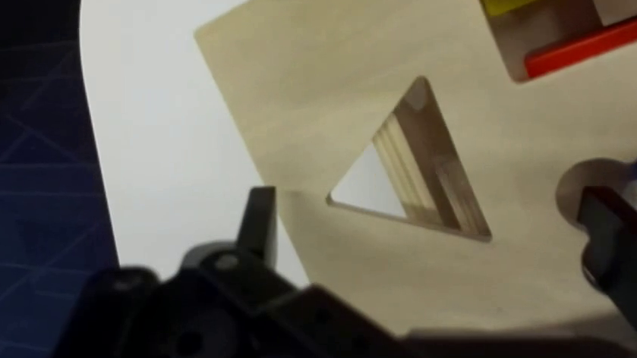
What's the range from the camera to the lid at (490, 128) (cm)? Reply in plain English.
Answer: It's roughly 15.5 cm from the lens.
Where along the depth axis is point (186, 271), counting from the camera (cm)? Reply in plain English.
Answer: It's roughly 12.0 cm from the lens.
Depth reading at point (493, 186) (cm)? Reply in plain English.
Answer: It's roughly 16.1 cm from the lens.
How far is the lid at (490, 128) to point (294, 36) (cm)? Reply in plain English.
Answer: 6.2 cm
